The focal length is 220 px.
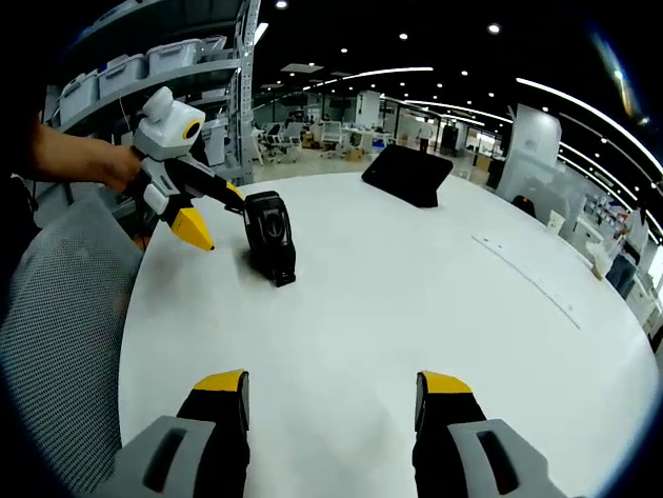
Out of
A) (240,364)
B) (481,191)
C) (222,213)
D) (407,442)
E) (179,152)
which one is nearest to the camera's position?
(407,442)

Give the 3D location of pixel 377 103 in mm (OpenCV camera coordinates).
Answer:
(1175, -3829, 4863)

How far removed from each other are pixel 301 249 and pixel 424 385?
25.0 cm

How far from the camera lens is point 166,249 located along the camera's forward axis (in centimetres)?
29.7

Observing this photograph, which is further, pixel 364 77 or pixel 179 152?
pixel 364 77

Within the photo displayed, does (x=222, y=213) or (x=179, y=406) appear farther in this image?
(x=222, y=213)

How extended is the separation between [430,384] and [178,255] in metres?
0.35

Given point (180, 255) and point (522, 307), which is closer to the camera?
point (522, 307)

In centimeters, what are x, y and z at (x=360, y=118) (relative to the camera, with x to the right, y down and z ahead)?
(72.9, -337.3, 500.7)

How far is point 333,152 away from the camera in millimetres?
4232

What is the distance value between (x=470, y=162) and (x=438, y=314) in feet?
19.05

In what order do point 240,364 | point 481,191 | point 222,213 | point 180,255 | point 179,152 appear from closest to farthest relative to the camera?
point 240,364 → point 179,152 → point 180,255 → point 222,213 → point 481,191

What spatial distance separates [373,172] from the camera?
60.8 cm

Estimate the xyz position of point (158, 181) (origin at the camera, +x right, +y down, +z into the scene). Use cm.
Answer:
(-16.9, -7.0, 16.3)

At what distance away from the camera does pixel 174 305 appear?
0.664ft

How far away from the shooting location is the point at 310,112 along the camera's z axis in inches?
194.29

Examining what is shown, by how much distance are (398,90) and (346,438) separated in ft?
21.66

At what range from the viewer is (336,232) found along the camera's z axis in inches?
13.91

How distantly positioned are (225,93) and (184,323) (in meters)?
2.10

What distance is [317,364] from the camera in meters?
0.17

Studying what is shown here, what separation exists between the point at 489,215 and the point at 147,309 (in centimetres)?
76.6

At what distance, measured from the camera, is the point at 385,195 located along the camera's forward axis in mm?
523

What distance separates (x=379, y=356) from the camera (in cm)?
17.6
